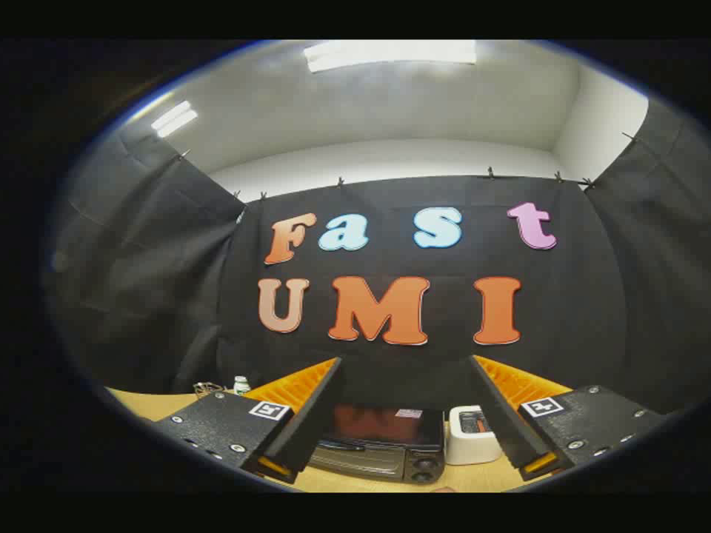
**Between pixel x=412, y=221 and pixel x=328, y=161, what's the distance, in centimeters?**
134

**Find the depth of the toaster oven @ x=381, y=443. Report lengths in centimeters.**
41

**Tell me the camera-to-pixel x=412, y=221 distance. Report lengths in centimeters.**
103

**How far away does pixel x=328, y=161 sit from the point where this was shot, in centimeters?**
194

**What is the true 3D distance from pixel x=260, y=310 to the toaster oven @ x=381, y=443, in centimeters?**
96

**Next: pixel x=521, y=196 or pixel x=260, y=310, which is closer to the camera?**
pixel x=521, y=196

